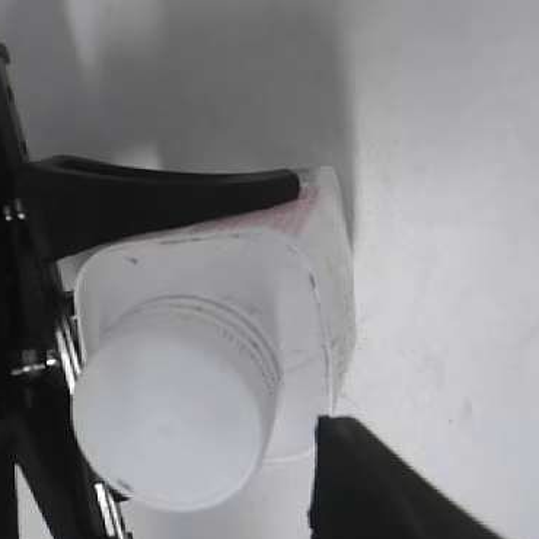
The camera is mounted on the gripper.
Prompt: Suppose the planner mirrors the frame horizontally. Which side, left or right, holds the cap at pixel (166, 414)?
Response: right

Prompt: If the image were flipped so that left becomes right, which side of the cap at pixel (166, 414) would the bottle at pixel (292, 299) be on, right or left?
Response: left

